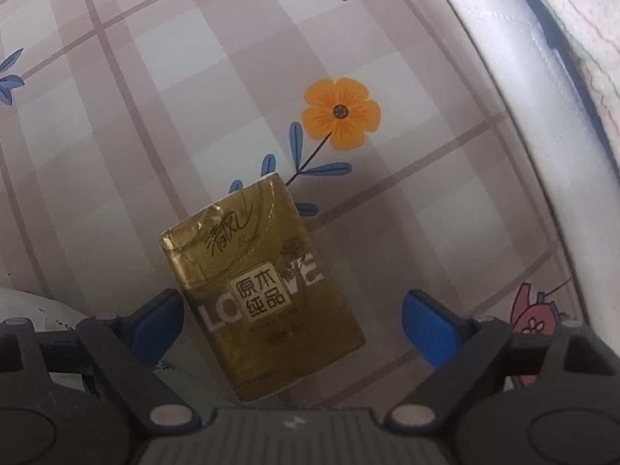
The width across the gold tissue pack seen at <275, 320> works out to 4.6cm.
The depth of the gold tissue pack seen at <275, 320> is 13.3cm.
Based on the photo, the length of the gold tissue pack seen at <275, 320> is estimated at 6.7cm.
